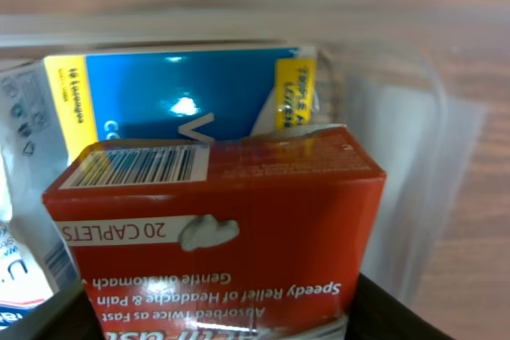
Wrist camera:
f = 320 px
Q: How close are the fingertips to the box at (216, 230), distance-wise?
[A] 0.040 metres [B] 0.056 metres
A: [A]
